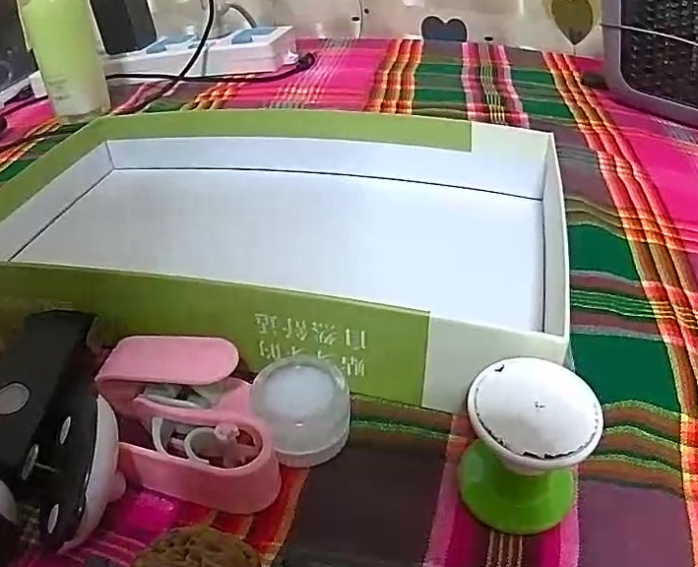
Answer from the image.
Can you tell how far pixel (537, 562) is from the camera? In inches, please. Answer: 5.3 in
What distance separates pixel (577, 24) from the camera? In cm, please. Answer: 55.3 cm
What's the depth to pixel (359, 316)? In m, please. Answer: 0.167 m
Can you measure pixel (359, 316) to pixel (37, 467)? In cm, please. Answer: 9.9 cm
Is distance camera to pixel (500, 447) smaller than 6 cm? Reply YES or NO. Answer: NO
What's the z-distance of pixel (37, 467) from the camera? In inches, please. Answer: 5.7 in
